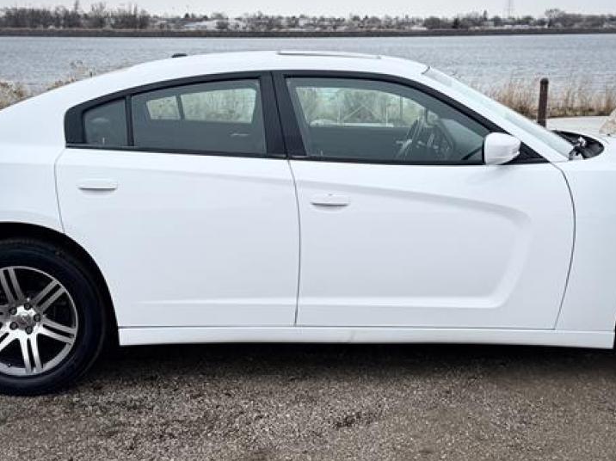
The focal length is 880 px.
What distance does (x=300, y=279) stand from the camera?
4092 mm

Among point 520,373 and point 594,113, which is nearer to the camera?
point 520,373

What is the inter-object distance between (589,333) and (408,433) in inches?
41.6

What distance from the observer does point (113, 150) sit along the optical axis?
4.10 metres

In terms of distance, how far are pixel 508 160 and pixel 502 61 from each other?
46.4 meters

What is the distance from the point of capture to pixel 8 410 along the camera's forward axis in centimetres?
403

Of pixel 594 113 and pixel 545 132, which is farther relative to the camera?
pixel 594 113

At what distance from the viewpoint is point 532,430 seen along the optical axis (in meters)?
3.78

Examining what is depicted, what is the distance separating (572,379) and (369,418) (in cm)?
110

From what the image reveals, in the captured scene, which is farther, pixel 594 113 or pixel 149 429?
pixel 594 113

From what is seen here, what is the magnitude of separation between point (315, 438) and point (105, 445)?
87cm

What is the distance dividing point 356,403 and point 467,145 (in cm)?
131

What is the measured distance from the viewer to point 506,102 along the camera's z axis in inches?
687

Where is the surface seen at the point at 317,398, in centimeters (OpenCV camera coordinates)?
(5, 78, 412)

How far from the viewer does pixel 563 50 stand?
7780 centimetres

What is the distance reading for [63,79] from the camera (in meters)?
19.7

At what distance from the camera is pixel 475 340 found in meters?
4.19

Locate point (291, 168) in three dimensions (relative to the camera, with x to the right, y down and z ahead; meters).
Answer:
(-0.08, -0.29, 4.06)

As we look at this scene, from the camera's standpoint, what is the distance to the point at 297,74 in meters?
4.25

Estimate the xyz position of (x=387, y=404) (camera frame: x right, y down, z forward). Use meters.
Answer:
(0.36, 0.79, 4.03)

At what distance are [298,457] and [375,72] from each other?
1.84 meters
